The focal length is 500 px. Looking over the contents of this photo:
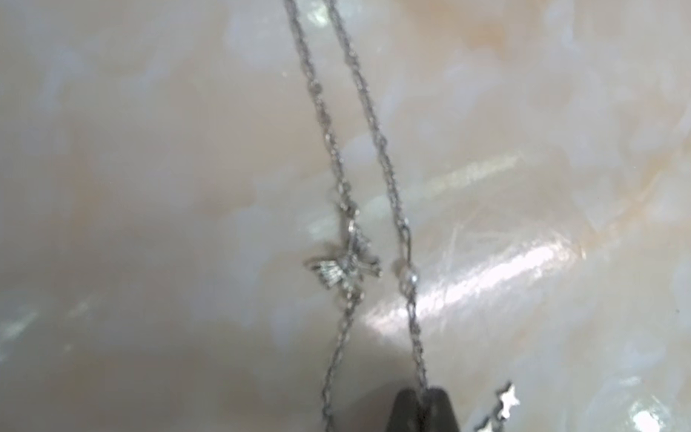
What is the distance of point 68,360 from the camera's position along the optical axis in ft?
0.292

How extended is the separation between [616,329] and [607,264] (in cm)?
1.5

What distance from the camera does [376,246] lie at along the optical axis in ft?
0.319

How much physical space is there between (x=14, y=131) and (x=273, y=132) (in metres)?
0.037

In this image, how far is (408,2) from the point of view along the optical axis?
90 millimetres

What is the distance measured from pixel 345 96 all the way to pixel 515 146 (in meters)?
0.038

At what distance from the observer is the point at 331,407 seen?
0.100m

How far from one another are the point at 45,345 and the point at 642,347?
0.397 feet

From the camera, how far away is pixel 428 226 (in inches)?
3.90

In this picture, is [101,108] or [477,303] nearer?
[101,108]

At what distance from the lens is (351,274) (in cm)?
9.7

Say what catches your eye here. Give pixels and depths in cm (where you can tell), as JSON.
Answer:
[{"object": "butterfly charm", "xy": [343, 269], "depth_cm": 9.6}, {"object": "necklace", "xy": [402, 271]}]

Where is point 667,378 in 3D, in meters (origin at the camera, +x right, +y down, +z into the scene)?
(0.081, 0.038, 0.120)

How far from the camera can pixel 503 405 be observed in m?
0.110

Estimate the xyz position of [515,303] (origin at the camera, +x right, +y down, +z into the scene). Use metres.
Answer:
(0.037, 0.017, 0.107)

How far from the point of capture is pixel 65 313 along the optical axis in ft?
0.288
